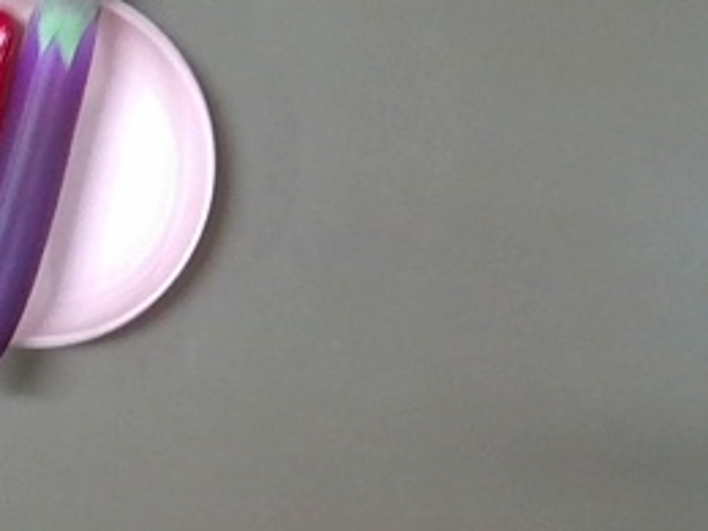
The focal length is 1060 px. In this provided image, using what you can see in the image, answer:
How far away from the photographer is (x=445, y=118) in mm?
615

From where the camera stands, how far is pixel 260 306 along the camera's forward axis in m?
0.611

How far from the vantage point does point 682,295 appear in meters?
0.612

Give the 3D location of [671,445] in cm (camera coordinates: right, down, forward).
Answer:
(18.4, 10.5, 60.9)

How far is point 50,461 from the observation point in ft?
1.991

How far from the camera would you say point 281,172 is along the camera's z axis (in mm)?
614

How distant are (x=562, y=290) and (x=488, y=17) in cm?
16.0

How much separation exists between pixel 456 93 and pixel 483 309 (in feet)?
0.404

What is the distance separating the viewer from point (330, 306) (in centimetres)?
61.1

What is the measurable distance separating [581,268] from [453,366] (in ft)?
0.303

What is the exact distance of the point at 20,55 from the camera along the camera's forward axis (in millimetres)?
576

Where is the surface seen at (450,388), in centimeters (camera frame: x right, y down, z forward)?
(5.6, 7.2, 61.0)

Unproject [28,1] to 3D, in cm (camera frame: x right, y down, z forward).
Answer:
(-18.0, -14.4, 59.6)

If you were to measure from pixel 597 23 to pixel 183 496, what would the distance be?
0.360m

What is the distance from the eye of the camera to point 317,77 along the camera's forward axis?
61.5 centimetres

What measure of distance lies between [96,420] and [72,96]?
0.184m

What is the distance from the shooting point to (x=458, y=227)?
0.613 meters

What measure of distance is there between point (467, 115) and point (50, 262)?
0.827 ft
